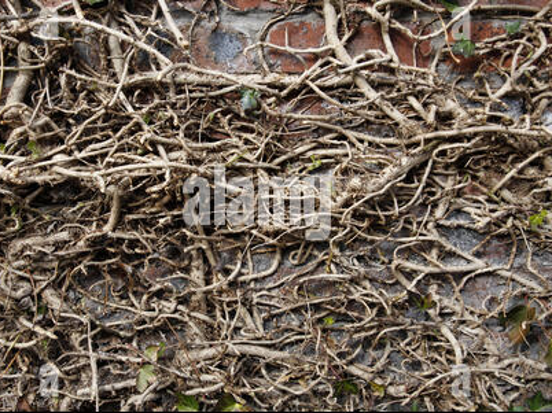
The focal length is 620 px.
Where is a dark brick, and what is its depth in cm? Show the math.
Pixel: (295, 40)
Edges: (272, 63), (322, 21)
Span in the image = √((322 - 272)² + (63 - 21)²) = 65 px
Actual span ≈ 15.8 cm
Depth = focal length × actual span / span in the image = 620 × 15.8 / 65 = 150.7 cm
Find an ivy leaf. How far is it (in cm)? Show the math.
Pixel: (518, 323)
Edges: (511, 340), (525, 305)
Span in the image = √((525 - 511)² + (340 - 305)²) = 38 px
Actual span ≈ 8.8 cm
Depth = focal length × actual span / span in the image = 620 × 8.8 / 38 = 143.6 cm
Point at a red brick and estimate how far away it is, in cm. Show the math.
Pixel: (397, 40)
Edges: (354, 36), (430, 52)
Span in the image = √((430 - 354)² + (52 - 36)²) = 78 px
Actual span ≈ 18.7 cm
Depth = focal length × actual span / span in the image = 620 × 18.7 / 78 = 148.6 cm
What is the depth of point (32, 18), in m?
1.498
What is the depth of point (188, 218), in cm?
145.3
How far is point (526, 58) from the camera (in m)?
1.466
